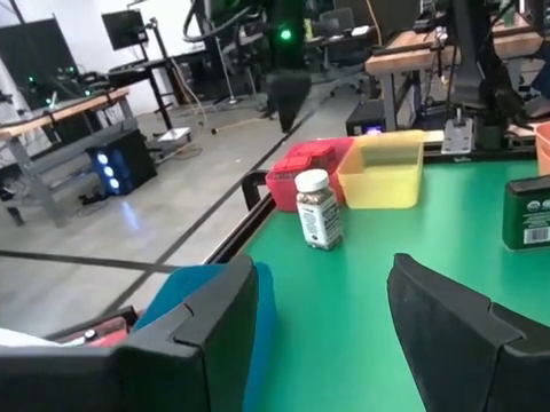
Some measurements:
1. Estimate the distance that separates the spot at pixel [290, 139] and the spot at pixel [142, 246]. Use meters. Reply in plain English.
The actual distance between the spot at pixel [290, 139] and the spot at pixel [142, 246] is close to 1.86 m.
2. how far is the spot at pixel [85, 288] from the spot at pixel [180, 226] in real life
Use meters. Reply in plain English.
The estimated distance from the spot at pixel [85, 288] to the spot at pixel [180, 226] is 0.71 m.
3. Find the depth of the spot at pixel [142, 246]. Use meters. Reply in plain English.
The spot at pixel [142, 246] is at a depth of 2.50 m.
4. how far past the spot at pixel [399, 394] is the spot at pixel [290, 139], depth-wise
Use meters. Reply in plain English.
The depth offset of the spot at pixel [290, 139] relative to the spot at pixel [399, 394] is 3.41 m.
